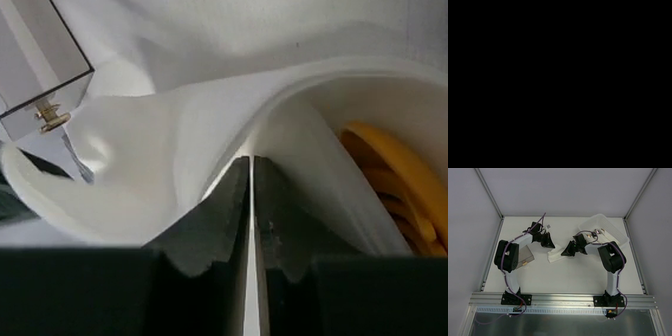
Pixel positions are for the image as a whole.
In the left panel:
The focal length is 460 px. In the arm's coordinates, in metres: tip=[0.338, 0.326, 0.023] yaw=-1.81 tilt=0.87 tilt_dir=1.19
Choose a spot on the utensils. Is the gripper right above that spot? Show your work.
Utensils: at (405, 183)
Going straight down, the gripper lands at: (254, 162)
Gap right in the picture ≈ 0.045 m
Gap up in the picture ≈ 0.025 m (measured parallel to the ground, though from here the point appears below the landing spot)
Picture right, in the arm's axes = (cos(yaw), sin(yaw)) = (cos(-1.81), sin(-1.81)) = (-0.237, -0.972)
Picture up, in the arm's axes = (-sin(yaw), cos(yaw)) = (0.972, -0.237)
Move = gap right × picture right + gap up × picture up = 0.045 × (-0.237, -0.972) + 0.025 × (0.972, -0.237) = (0.014, -0.050) m
Target = tip + move = (0.338, 0.326) + (0.014, -0.050) = (0.352, 0.276) m
Distance to move = √(0.014² + (-0.050)²) = 0.052 m
Lined up (within 0.02 m)? 0.052 ≥ 0.02, so no
